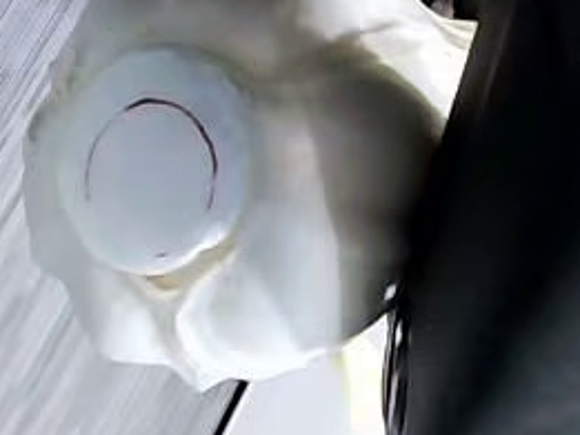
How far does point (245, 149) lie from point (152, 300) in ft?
0.089

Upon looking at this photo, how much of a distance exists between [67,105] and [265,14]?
1.15 inches

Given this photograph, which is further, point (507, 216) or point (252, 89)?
point (252, 89)

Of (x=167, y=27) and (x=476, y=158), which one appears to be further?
(x=167, y=27)

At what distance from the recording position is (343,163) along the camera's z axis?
78 millimetres

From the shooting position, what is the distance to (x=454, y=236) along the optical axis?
0.222 feet

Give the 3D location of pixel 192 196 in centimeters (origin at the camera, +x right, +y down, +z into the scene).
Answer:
(-1.2, -0.3, 8.3)

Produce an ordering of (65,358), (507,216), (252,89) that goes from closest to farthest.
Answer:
(507,216) < (252,89) < (65,358)

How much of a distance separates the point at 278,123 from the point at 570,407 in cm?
4.3

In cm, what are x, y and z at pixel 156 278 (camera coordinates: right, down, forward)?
(-1.7, 0.8, 9.1)

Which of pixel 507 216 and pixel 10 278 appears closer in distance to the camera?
pixel 507 216

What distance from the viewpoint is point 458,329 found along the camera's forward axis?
0.231ft

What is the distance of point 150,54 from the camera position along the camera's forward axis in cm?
8.4

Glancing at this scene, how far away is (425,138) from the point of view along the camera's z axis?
78 mm

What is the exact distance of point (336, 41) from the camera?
0.082m

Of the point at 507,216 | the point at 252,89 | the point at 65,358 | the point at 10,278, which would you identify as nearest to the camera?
the point at 507,216

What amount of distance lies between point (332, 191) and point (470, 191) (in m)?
0.019

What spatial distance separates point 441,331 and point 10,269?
4.350 feet

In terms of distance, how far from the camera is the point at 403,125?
0.078 metres

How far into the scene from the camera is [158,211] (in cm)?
8.6

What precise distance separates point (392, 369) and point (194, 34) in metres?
0.048

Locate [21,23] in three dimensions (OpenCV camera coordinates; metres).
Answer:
(-0.403, -0.295, 1.034)

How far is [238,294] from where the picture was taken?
0.278 feet
